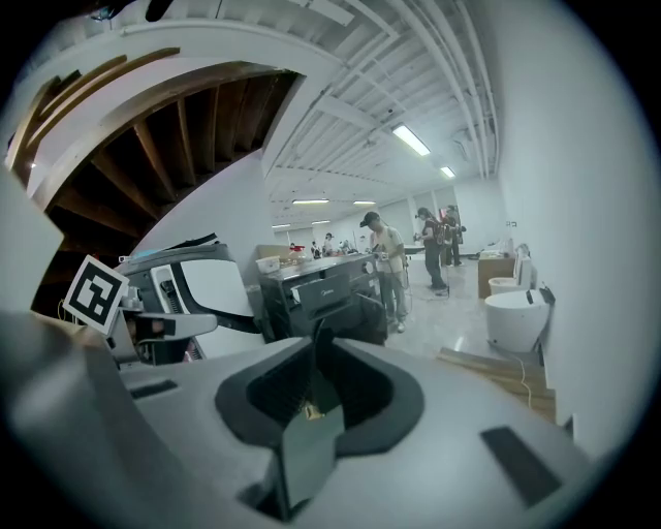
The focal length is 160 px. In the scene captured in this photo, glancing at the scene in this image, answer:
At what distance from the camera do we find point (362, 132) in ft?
6.032

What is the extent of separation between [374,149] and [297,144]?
133.4cm

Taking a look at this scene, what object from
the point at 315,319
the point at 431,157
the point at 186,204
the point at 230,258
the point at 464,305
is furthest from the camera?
the point at 431,157

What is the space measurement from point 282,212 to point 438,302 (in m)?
4.287

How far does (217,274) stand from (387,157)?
3.400 meters

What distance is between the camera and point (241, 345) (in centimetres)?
57.1

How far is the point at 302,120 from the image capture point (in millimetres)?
1278

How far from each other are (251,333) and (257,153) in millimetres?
2200

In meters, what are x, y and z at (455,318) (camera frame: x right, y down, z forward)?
(1.654, 0.686, 1.579)

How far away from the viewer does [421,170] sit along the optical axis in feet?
10.729

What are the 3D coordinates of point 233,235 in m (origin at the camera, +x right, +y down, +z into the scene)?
(-1.062, -0.344, 1.659)

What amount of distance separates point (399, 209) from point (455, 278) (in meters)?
2.569

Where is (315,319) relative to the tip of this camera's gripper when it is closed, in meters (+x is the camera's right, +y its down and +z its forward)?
(-0.024, 0.128, 0.388)

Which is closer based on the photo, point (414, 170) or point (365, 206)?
point (414, 170)

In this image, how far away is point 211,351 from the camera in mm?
474

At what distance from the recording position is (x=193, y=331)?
0.150 metres

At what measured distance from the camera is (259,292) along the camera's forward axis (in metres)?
1.416

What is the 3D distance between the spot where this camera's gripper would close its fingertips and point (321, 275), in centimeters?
58.9

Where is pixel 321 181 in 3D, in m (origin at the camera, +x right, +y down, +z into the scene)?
(-0.078, -1.909, 3.333)

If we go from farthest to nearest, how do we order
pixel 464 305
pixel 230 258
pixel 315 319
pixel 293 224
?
pixel 293 224
pixel 464 305
pixel 230 258
pixel 315 319

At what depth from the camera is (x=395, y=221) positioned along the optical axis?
441.6cm

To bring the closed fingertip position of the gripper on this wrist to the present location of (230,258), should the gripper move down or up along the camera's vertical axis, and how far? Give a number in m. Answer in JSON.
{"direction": "up", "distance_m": 0.079}

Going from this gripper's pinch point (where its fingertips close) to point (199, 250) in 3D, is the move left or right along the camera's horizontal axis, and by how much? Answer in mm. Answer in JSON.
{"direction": "left", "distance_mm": 500}

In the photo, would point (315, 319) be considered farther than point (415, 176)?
No

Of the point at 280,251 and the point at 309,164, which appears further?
the point at 309,164

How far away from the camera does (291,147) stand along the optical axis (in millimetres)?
1964

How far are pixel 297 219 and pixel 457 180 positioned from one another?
4.690 m
